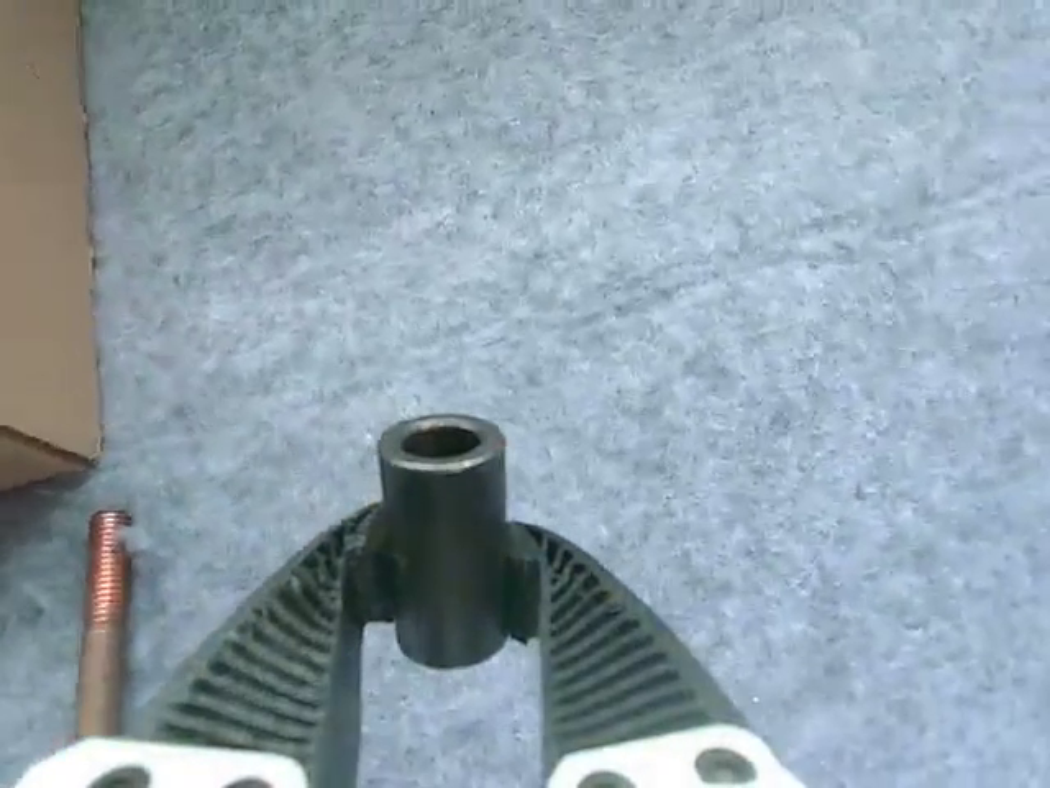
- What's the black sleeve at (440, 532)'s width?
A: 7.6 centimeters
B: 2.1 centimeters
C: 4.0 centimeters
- B
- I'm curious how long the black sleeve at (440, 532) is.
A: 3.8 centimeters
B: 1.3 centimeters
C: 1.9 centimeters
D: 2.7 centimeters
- A
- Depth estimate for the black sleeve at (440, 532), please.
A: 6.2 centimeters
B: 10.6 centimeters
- B
